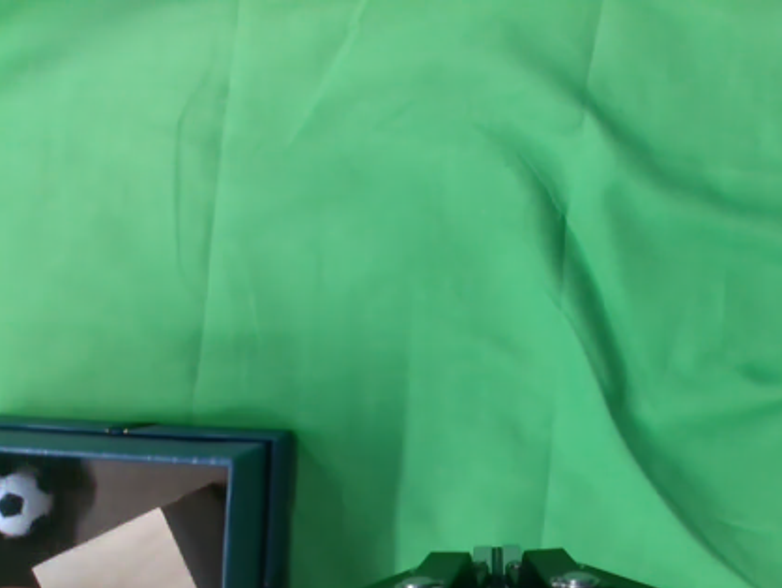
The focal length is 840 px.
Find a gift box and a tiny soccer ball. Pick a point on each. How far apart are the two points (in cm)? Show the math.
Gift box: at (68, 508), depth ≈ 41.8 cm
Tiny soccer ball: at (14, 504), depth ≈ 39.4 cm
Gap in the image plane ≈ 1.4 cm
Depth gap = 41.8 - 39.4 = 2.4 cm
Total distance = sqrt(gap in the image plane^2 + depth gap^2) = sqrt(1.4^2 + 2.4^2) = 2.8 cm
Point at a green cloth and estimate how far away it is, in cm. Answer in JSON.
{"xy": [638, 264], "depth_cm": 42.2}
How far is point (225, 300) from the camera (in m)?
0.423
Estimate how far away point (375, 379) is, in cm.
42.3
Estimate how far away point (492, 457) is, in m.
0.423
